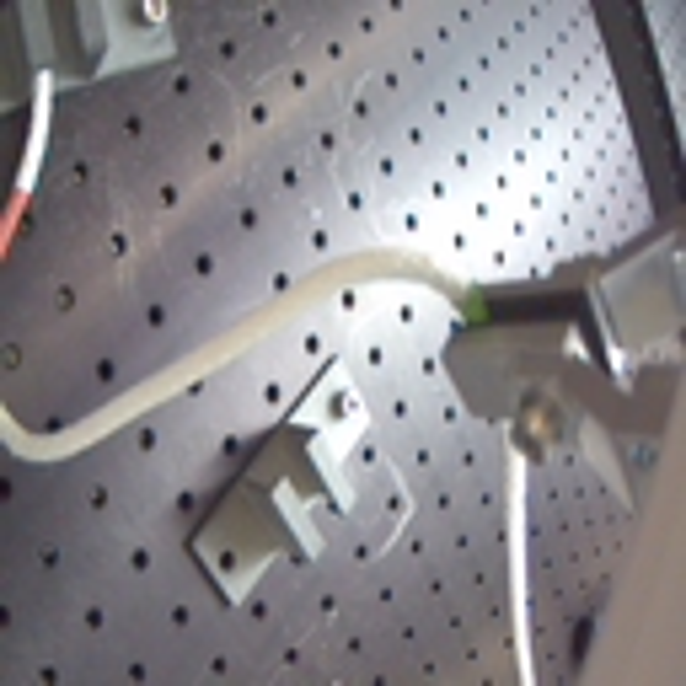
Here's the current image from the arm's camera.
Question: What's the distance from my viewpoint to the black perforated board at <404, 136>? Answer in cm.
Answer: 27.3 cm

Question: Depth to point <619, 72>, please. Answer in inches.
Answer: 18.2 in

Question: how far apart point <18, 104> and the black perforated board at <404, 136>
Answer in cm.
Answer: 17.9 cm

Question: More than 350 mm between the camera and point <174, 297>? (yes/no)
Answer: No

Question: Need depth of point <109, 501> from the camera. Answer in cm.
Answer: 19.2 cm

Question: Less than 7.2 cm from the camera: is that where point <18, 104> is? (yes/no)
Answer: No

